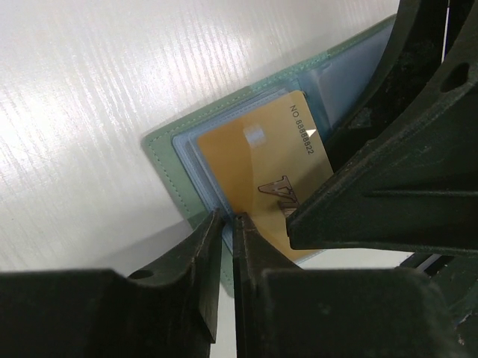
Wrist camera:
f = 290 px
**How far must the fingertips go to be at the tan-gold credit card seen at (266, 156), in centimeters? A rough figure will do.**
4 cm.

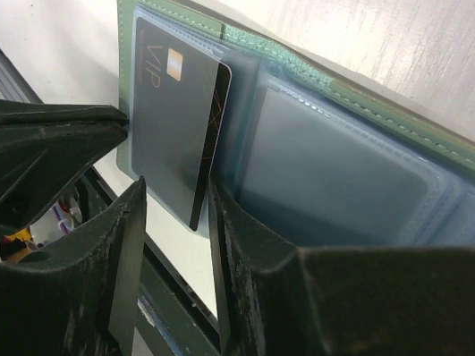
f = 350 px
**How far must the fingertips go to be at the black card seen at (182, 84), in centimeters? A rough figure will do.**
5 cm.

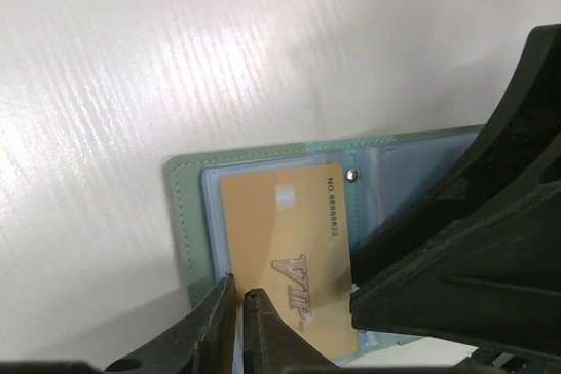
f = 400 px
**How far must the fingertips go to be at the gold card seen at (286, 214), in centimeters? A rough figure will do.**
4 cm.

